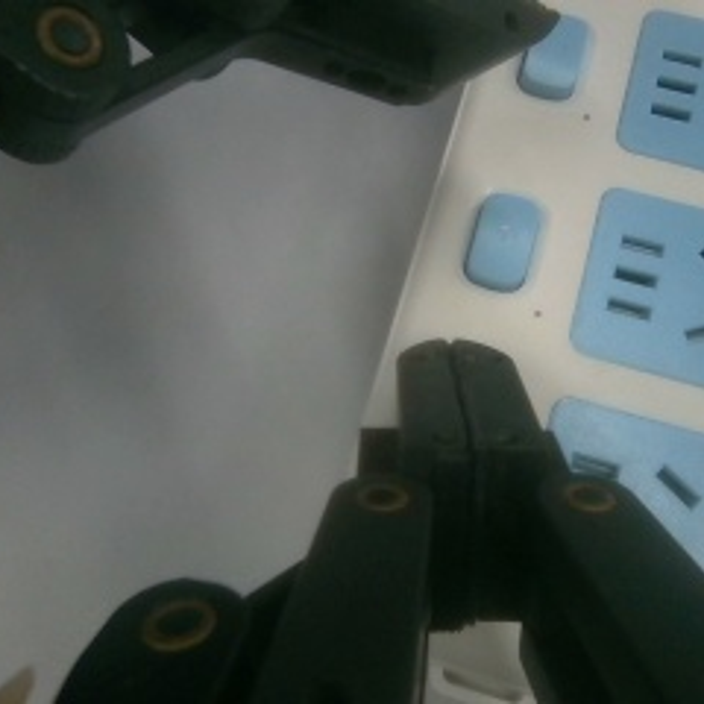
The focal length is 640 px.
In reality, the blue switch @ column 508, row 224 is 11 millimeters wide.
In the real world, the longest dimension of the blue switch @ column 508, row 224 is about 19 millimeters.
